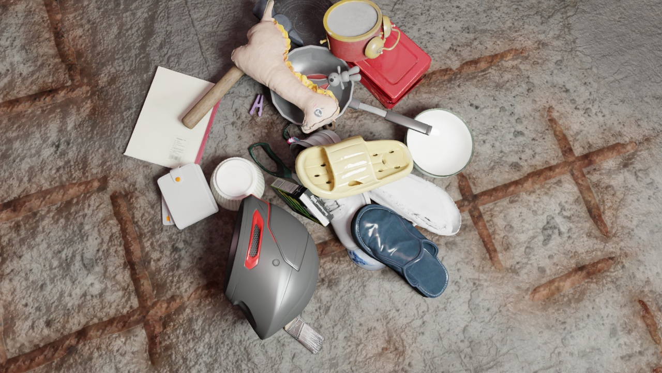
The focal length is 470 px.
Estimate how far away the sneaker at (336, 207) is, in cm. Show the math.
Edge pixels: (298, 140), (357, 248)
True size parallel to the image plane ≈ 24.8 cm
Size in the image = √((357 - 298)² + (248 - 140)²) = 123 px
Depth = focal length · true size / size in the image = 470 · 24.8 / 123 = 94.8 cm
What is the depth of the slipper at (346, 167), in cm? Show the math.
Edge pixels: (299, 179), (409, 151)
True size parallel to the image plane ≈ 21.9 cm
Size in the image = √((409 - 299)² + (179 - 151)²) = 114 px
Depth = focal length · true size / size in the image = 470 · 21.9 / 114 = 90.3 cm
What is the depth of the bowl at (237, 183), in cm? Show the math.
Edge pixels: (209, 183), (264, 183)
True size parallel to the image plane ≈ 11.4 cm
Size in the image = 264 - 209 = 55 px
Depth = focal length · true size / size in the image = 470 · 11.4 / 55 = 97.4 cm
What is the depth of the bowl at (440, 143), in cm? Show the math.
Edge pixels: (439, 108), (439, 177)
True size parallel to the image plane ≈ 15.3 cm
Size in the image = 177 - 108 = 69 px
Depth = focal length · true size / size in the image = 470 · 15.3 / 69 = 104.2 cm
